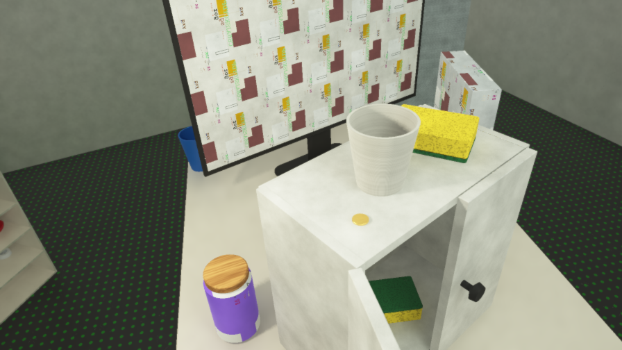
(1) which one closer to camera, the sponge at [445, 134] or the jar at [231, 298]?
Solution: the sponge
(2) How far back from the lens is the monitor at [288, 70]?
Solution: 90.7 cm
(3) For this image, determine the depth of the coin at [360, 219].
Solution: 47.6 cm
